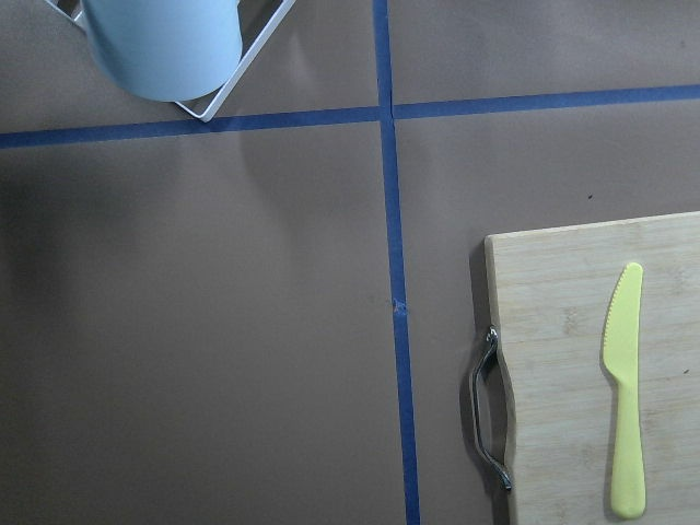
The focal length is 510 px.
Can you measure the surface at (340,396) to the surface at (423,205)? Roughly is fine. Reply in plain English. Looks like 0.15 m.
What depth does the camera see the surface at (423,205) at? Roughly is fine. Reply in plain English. About 0.35 m from the camera.
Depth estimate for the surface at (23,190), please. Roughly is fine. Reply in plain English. I'd say 0.35 m.
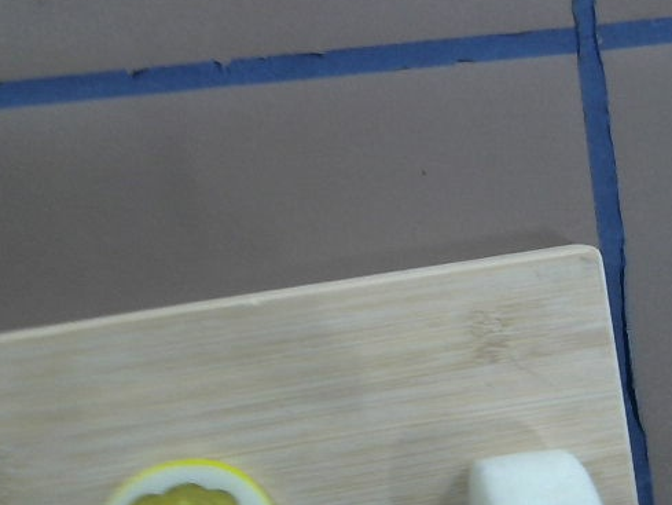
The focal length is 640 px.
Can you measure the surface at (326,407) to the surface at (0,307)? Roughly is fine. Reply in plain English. Looks like 0.12 m.
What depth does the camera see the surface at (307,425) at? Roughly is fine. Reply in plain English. About 0.22 m from the camera.
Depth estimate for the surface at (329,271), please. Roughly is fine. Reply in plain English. I'd say 0.23 m.
